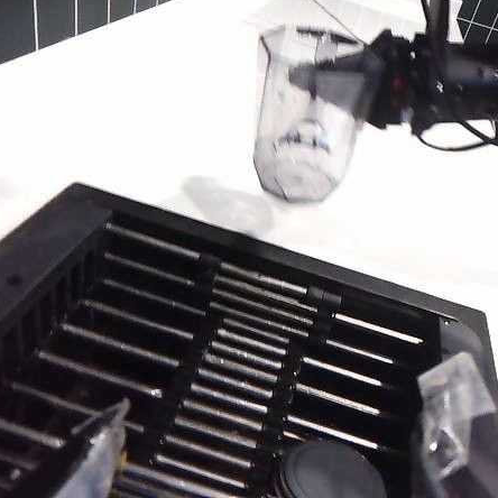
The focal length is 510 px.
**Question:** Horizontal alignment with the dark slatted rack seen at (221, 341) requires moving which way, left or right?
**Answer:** left

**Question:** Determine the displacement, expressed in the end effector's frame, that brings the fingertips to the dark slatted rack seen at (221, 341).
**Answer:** left 0.07m; down 0.22m; forward 0.28m

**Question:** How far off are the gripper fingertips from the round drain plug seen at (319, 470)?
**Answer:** 0.29m

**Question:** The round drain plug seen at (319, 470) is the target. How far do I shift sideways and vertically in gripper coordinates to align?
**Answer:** right 0.01m; down 0.24m

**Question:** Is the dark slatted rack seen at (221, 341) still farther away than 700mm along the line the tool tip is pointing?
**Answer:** no

